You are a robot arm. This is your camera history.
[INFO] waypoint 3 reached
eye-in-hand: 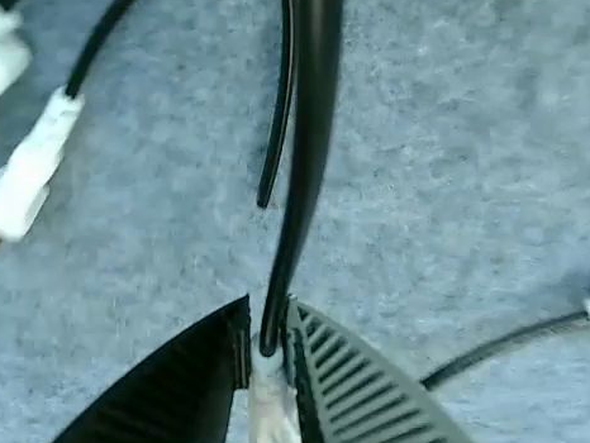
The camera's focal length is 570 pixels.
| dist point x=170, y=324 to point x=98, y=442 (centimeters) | 11 |
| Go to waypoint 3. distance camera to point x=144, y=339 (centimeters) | 20 |
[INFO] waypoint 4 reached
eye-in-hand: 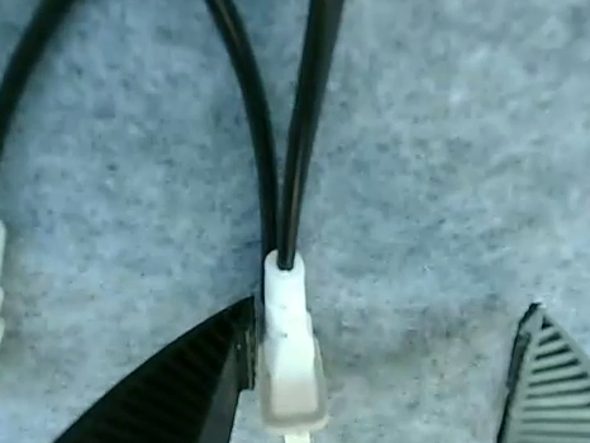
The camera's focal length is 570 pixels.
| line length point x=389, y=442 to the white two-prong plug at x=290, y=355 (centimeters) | 7 |
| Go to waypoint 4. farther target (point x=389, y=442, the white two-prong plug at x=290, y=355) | point x=389, y=442 |
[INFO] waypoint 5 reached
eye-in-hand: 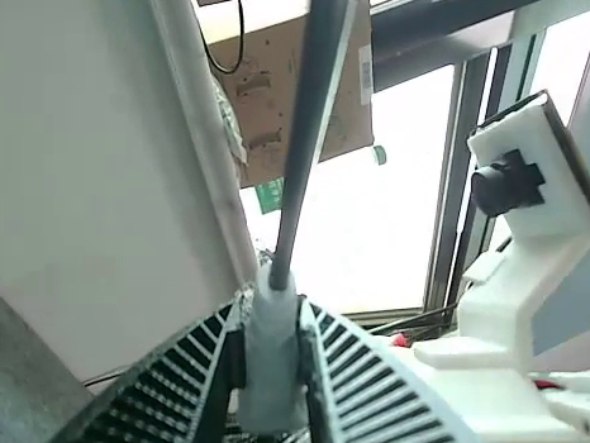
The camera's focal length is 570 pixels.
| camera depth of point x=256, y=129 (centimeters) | 63 |
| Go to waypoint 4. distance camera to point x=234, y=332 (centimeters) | 12 |
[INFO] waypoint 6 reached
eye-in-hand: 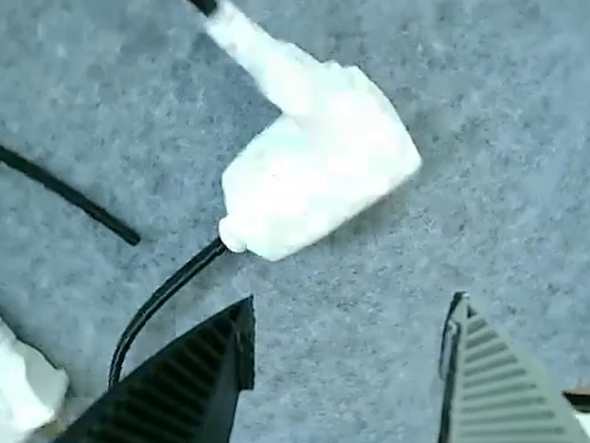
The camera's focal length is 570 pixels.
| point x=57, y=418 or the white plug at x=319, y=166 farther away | point x=57, y=418 |
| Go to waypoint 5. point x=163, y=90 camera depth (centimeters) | 50 |
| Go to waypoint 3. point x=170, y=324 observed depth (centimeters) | 20 |
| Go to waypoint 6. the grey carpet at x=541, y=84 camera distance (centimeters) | 16 |
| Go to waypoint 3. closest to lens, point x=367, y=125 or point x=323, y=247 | point x=367, y=125 |
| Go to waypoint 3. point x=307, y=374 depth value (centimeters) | 10 |
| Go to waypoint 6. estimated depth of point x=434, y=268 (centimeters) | 19 |
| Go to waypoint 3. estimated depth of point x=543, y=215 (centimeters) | 17 |
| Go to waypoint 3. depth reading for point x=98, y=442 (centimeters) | 8 |
